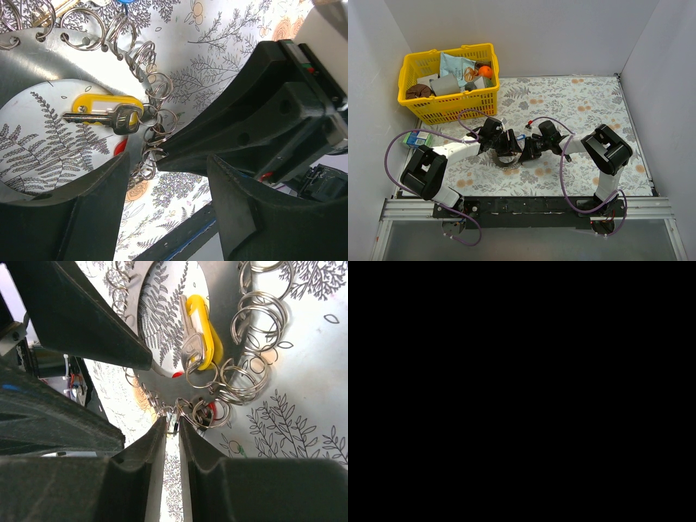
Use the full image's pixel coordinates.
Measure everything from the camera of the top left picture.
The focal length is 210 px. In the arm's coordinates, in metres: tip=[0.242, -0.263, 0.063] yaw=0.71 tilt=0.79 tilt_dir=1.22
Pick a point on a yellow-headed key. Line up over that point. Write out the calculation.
Yellow-headed key: pixel (104, 104)
Where the gripper would land: (135, 135)
Error right in the picture ≈ -0.022 m
Error up in the picture ≈ 0.033 m
Picture right, in the arm's axes = (cos(yaw), sin(yaw)) = (cos(0.71), sin(0.71)) = (0.758, 0.652)
Picture up, in the arm's axes = (-sin(yaw), cos(yaw)) = (-0.652, 0.758)
Move = error right × picture right + error up × picture up = -0.022 × (0.758, 0.652) + 0.033 × (-0.652, 0.758) = (-0.038, 0.011) m
Target = tip + move = (0.242, -0.263) + (-0.038, 0.011) = (0.204, -0.252) m
Length of the move = √((-0.038)² + 0.011²) = 0.040 m
Already lined up (within 0.02 m)? 0.040 ≥ 0.02, so no
